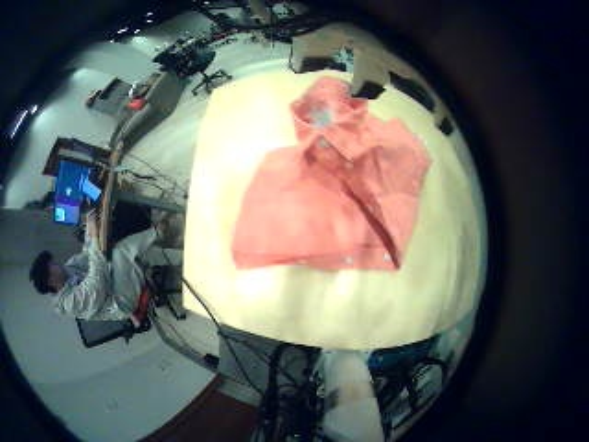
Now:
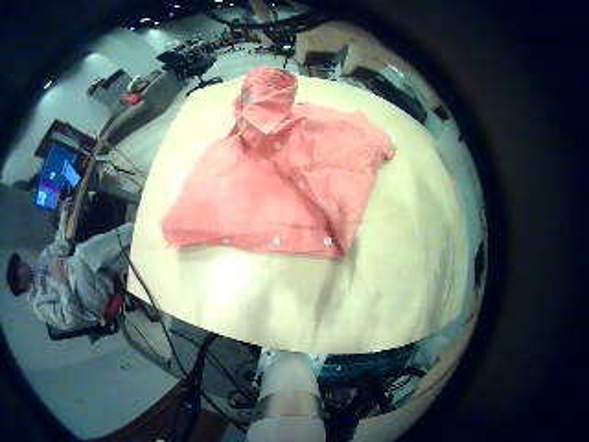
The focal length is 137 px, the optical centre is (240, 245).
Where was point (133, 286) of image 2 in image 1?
[189, 301]
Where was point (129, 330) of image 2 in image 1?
[164, 328]
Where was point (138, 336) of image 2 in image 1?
[174, 334]
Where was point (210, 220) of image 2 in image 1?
[285, 241]
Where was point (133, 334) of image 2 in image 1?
[168, 332]
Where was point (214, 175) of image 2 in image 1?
[278, 191]
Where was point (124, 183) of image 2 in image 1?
[144, 188]
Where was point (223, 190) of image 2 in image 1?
[291, 208]
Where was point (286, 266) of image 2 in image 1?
[352, 280]
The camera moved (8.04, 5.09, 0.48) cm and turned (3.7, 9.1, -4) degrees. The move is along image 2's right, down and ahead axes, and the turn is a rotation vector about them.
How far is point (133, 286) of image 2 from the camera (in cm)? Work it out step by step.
Same point in image 1: (189, 301)
Lens distortion: too large to triangulate
Depth ~ 27.2 cm
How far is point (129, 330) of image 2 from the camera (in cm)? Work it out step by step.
Same point in image 1: (164, 328)
Lens distortion: too large to triangulate
Depth ~ 121.4 cm
